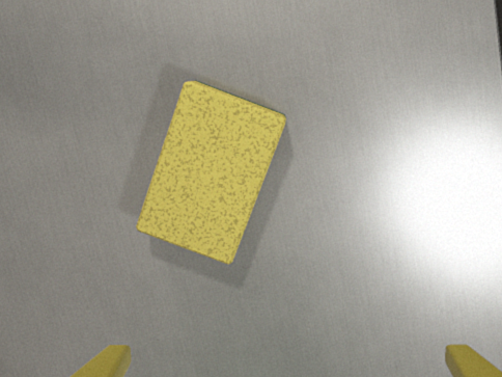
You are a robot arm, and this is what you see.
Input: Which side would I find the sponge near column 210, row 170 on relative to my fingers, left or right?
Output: Left!
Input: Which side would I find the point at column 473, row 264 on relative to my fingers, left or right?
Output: Right!
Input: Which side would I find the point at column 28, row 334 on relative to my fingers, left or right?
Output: Left!
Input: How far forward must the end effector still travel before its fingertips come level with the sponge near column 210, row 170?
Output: Around 226 millimetres to go.
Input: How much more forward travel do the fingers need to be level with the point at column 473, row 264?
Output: 251 millimetres more.
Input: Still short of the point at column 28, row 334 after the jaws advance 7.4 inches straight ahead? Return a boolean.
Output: True
